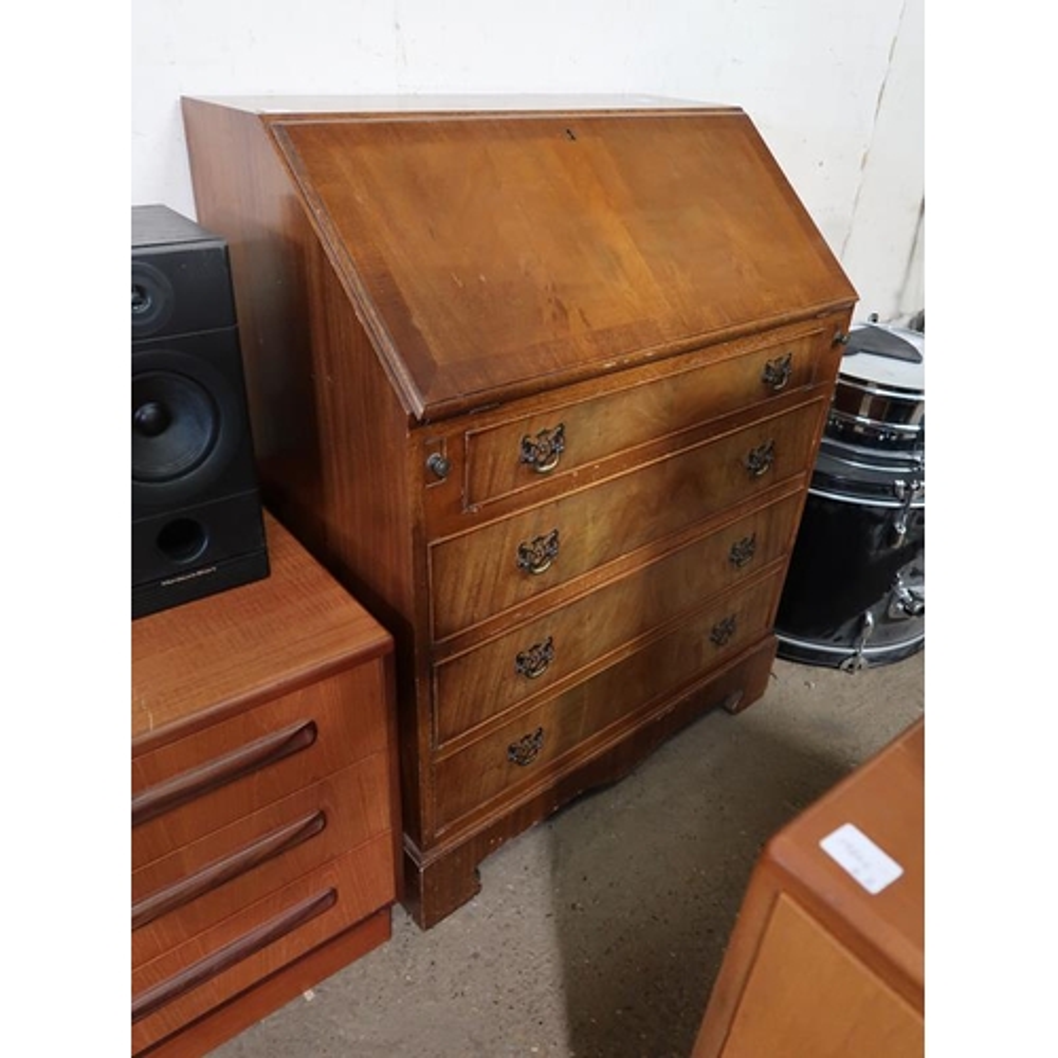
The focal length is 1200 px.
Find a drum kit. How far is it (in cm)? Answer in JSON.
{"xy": [862, 513], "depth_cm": 229.2}
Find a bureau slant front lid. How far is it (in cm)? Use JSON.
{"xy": [553, 242], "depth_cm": 164.4}
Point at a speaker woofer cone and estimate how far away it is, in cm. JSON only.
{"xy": [170, 426], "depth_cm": 155.6}
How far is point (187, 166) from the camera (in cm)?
176.9
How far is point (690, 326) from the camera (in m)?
1.711
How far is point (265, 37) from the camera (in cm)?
175.2
